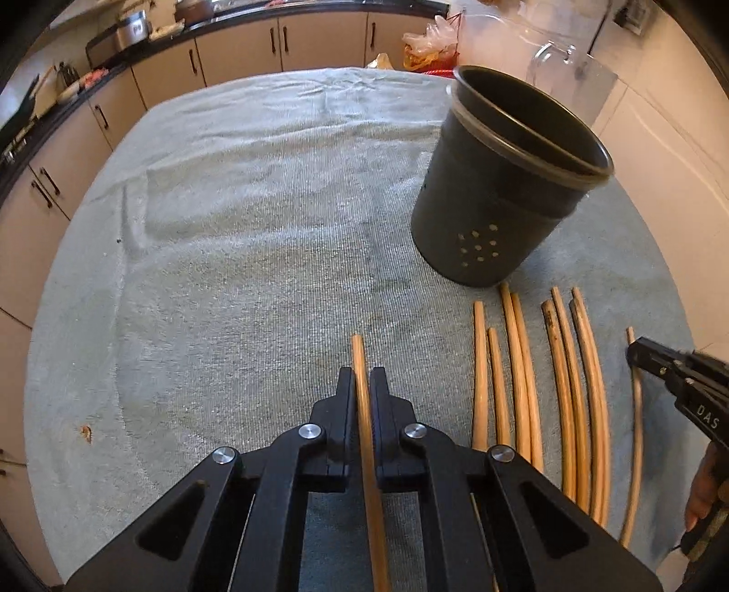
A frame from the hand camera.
Measured from the camera, is the single wooden chopstick at pixel (358, 350) farther than the grey-blue towel at pixel (250, 227)? True or false?
false

depth from camera for the spot at (572, 160)
[cm] Number only.
6.5

I want the one farther from the camera, the dark perforated utensil holder at pixel (501, 205) or the spot at (444, 404).
spot at (444, 404)

how far apart the single wooden chopstick at pixel (358, 350) and the dark perforated utensil holder at pixel (501, 205)
[cm] Number only.
9.0

Find the distance between the spot at (382, 205) and the grey-blue towel at pixel (250, 227). [cm] Number only.
8.5

Estimate how far from the lens the spot at (511, 405) is. [cm] Number only.
12.7

